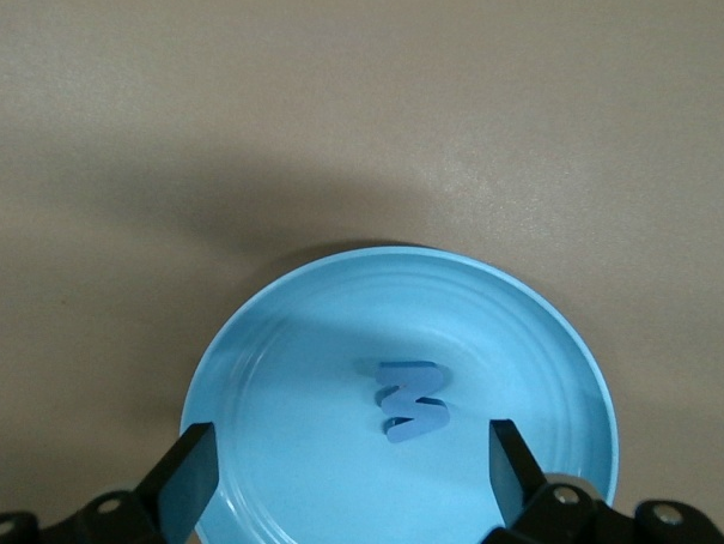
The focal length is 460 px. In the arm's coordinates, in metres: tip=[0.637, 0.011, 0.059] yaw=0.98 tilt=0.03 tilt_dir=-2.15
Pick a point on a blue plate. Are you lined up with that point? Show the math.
Blue plate: pixel (309, 327)
Where the gripper would land: (363, 368)
Offset right in the image ≈ -0.025 m
Offset up in the image ≈ 0.022 m
Image right, in the arm's axes = (cos(yaw), sin(yaw)) = (cos(0.98), sin(0.98)) = (0.557, 0.830)
Image up, in the arm's axes = (-sin(yaw), cos(yaw)) = (-0.830, 0.557)
Move = offset right * image right + offset up * image up = -0.025 * (0.557, 0.830) + 0.022 * (-0.830, 0.557) = (-0.032, -0.008) m
Target = tip + move = (0.637, 0.011) + (-0.032, -0.008) = (0.605, 0.003) m
Distance to move = sqrt((-0.032)^2 + (-0.008)^2) = 0.033 m
Lined up (within 0.02 m)? 0.033 >= 0.02, so no
